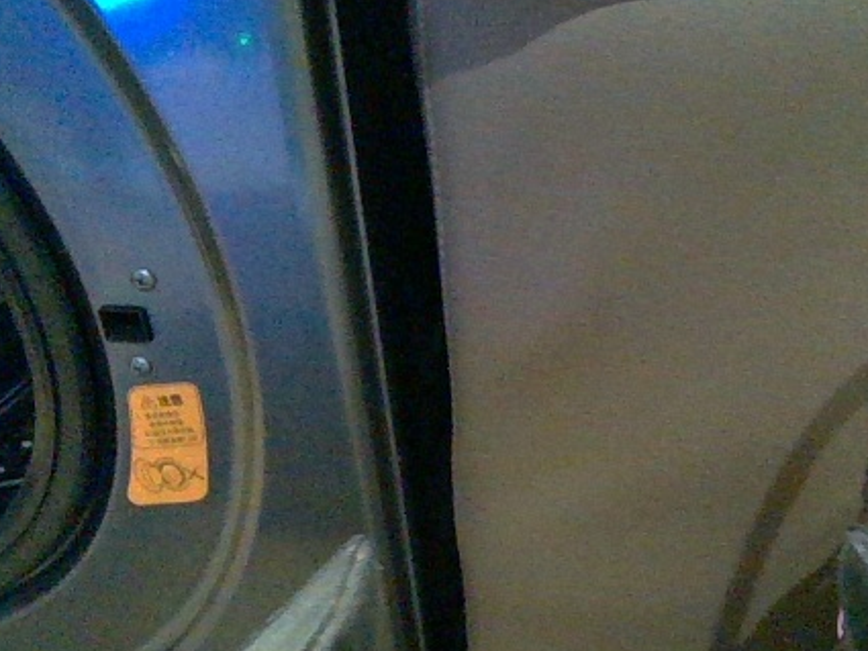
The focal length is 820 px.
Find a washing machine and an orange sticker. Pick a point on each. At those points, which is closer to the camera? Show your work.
Washing machine: at (260, 278), depth ≈ 28.4 cm
Orange sticker: at (168, 443), depth ≈ 32.2 cm
Depths: 28.4 < 32.2
Closer: washing machine
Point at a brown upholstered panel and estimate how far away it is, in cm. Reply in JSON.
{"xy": [687, 278], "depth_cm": 28.5}
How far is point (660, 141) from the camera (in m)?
0.26
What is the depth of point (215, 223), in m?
0.27
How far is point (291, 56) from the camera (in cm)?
24.5
